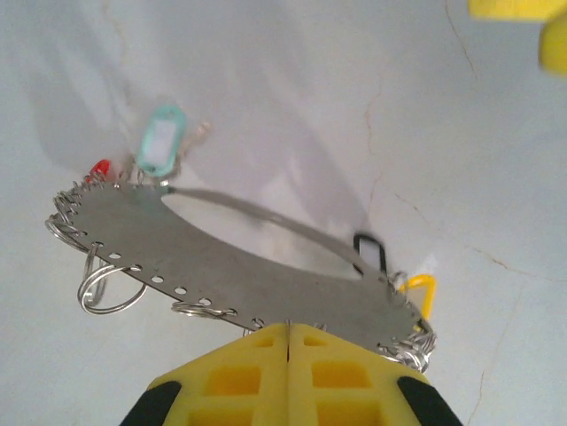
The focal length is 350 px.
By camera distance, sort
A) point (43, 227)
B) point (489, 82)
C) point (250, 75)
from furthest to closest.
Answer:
point (489, 82) > point (250, 75) > point (43, 227)

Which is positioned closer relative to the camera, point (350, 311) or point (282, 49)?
point (350, 311)

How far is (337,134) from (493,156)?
0.415 feet

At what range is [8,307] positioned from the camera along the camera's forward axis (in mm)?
197

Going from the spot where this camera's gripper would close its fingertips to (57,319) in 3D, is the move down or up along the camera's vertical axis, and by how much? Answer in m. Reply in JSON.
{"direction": "down", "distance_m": 0.027}

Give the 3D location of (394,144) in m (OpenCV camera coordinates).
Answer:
(0.081, -0.050, 0.255)

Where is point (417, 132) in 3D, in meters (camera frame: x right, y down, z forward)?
(0.100, -0.060, 0.260)

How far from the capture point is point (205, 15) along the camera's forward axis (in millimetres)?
243

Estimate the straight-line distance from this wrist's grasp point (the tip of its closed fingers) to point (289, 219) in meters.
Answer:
0.143

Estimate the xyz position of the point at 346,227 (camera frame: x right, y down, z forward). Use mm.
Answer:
(43, 10, 239)

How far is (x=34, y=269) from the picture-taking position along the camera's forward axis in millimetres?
202

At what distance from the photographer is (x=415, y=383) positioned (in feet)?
0.202

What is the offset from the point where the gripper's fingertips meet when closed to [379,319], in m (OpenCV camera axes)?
(0.040, 0.012, 0.058)

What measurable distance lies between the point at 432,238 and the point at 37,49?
29.2cm

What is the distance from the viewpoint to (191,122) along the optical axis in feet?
0.757

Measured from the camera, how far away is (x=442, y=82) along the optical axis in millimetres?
270

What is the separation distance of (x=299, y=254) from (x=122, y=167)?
0.126m

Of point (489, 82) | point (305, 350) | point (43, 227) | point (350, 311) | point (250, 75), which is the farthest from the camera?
point (489, 82)

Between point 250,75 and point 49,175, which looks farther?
point 250,75

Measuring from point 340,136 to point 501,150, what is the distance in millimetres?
132

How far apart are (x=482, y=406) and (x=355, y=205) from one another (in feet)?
0.536

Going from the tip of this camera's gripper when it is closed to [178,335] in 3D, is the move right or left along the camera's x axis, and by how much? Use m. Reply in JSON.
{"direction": "left", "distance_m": 0.066}

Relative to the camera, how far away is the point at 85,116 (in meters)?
0.219

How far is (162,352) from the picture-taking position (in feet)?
0.681

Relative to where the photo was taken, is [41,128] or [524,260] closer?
[41,128]

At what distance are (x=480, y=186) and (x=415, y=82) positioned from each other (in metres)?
0.094

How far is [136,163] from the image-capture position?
221 mm
